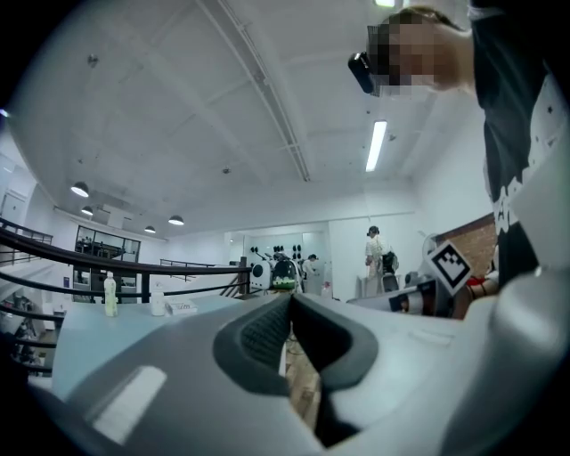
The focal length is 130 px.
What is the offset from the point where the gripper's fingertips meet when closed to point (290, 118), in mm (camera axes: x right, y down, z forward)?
(29, -1996, 1891)

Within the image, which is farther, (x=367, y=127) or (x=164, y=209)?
(x=164, y=209)

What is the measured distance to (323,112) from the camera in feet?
6.439

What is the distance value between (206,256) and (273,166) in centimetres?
424.9

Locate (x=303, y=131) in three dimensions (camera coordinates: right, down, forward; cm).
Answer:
(29.2, -192.9, 235.9)

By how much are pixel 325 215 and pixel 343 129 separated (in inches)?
83.94

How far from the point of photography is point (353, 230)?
131.72 inches

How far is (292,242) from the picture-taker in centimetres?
542.2

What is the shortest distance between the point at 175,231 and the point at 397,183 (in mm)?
8616

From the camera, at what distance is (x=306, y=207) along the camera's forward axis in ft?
12.424

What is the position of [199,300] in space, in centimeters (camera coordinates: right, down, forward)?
(-76.8, 63.1, 94.2)

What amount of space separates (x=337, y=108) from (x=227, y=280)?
4.733 metres

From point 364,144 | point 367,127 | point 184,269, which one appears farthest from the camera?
point 364,144

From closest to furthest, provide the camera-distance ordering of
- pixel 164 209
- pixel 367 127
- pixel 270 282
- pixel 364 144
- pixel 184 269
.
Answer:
pixel 184 269
pixel 270 282
pixel 367 127
pixel 364 144
pixel 164 209

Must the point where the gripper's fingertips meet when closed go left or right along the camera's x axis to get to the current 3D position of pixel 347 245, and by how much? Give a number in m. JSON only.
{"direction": "right", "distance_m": 1.534}

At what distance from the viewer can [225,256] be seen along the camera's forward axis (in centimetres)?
463.0

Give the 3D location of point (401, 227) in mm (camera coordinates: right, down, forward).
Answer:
(2934, 11, 2908)

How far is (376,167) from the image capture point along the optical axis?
311.2cm

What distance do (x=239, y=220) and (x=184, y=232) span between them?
2.925 m

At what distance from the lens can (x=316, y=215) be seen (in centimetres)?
365.1

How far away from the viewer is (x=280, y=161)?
339.3 cm

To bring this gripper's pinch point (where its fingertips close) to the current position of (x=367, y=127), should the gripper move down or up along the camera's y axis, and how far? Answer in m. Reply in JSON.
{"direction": "up", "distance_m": 2.046}

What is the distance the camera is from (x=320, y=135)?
248.8 cm

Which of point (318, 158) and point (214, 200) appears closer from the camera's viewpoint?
point (318, 158)

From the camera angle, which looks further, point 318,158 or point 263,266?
point 318,158

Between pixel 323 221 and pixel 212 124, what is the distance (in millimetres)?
3460

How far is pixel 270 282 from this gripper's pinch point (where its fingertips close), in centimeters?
188.2
